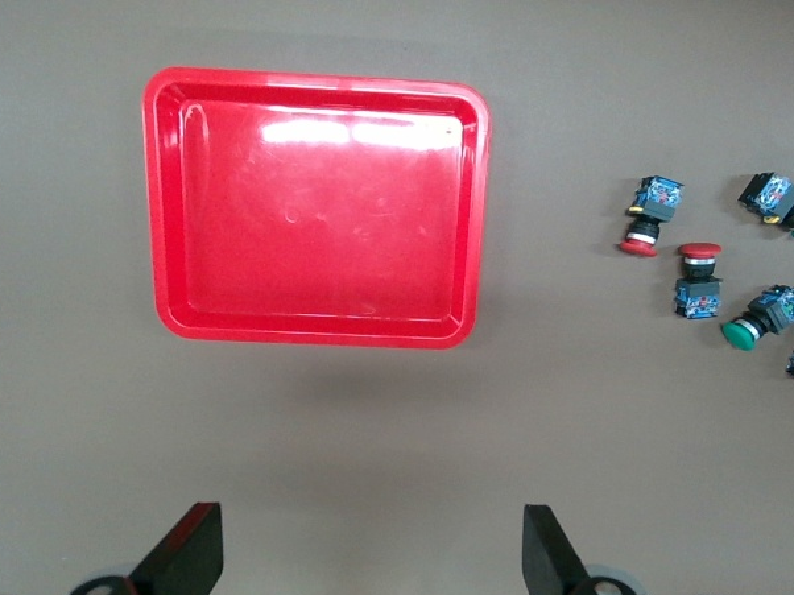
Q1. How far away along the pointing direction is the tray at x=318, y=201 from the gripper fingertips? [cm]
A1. roughly 38.1 cm

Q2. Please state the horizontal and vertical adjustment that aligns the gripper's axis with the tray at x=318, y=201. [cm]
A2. left 8.2 cm, up 15.5 cm

